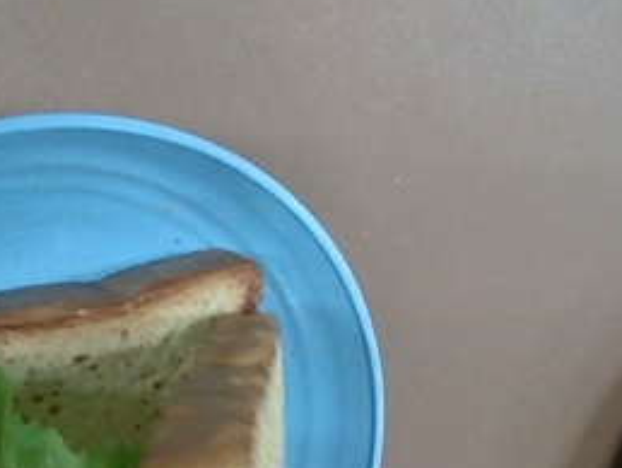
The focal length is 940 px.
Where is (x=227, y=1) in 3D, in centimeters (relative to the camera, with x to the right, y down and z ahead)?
(-2.3, -6.3, 26.2)

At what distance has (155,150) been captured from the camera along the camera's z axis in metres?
0.241

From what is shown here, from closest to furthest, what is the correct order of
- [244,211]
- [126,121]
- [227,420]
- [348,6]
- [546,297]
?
[227,420], [126,121], [244,211], [348,6], [546,297]

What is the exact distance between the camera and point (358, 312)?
0.929 feet

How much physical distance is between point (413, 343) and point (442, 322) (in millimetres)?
14

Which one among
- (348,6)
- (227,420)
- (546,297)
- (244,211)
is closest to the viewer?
(227,420)

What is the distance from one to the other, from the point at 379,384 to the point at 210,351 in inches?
4.29

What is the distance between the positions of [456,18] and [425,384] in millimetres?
125

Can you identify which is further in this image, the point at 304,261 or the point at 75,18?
the point at 304,261

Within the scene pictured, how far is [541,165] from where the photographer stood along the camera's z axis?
1.141 ft

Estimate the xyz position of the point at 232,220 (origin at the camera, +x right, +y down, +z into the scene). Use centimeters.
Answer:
(-2.2, -0.3, 26.5)

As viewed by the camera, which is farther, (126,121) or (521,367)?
(521,367)

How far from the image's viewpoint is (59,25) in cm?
23.6

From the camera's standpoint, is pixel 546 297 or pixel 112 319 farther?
pixel 546 297

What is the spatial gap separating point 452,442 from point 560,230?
9.0cm

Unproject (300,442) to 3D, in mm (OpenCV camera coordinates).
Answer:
(-4, 67, 296)

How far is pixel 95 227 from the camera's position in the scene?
0.801 ft

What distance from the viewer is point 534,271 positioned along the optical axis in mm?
357

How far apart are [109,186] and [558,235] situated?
0.188 metres

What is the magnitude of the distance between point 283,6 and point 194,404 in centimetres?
14.3

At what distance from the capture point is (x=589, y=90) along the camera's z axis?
35.4cm

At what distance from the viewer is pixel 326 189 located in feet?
0.963

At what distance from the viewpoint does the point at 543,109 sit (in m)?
0.343
